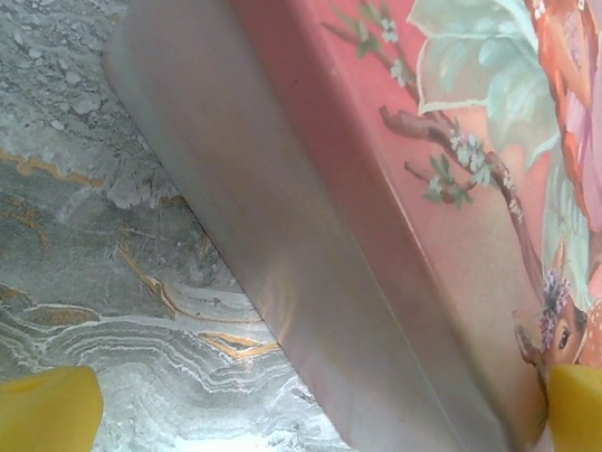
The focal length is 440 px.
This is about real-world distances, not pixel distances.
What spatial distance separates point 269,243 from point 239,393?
0.206 feet

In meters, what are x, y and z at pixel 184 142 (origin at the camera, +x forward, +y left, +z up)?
(0.114, 0.030, 0.022)

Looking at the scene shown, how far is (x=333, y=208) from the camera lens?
0.079m

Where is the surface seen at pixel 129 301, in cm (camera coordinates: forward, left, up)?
(12.2, 4.8, -2.1)

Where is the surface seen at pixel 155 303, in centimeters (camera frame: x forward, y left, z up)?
(12.7, 4.2, -2.2)

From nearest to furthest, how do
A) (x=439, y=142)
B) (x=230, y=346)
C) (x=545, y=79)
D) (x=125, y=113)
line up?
(x=439, y=142) → (x=545, y=79) → (x=125, y=113) → (x=230, y=346)

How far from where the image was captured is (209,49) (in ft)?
0.273

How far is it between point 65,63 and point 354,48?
0.084 metres

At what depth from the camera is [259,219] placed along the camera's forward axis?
10.5cm

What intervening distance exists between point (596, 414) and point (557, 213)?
4.3 cm

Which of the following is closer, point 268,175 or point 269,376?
point 268,175

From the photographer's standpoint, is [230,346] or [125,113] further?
[230,346]

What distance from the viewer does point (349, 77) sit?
0.065m

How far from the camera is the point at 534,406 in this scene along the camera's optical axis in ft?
0.288

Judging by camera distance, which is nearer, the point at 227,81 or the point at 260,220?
the point at 227,81

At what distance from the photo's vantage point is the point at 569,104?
0.336ft

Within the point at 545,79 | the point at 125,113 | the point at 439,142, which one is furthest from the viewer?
the point at 125,113

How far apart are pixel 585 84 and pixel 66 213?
13.7cm

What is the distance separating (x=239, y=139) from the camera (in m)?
0.092

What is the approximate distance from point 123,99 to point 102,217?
0.033 metres

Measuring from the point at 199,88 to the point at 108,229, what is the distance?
0.163 ft

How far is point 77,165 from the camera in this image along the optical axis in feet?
0.375

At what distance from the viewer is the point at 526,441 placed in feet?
0.281
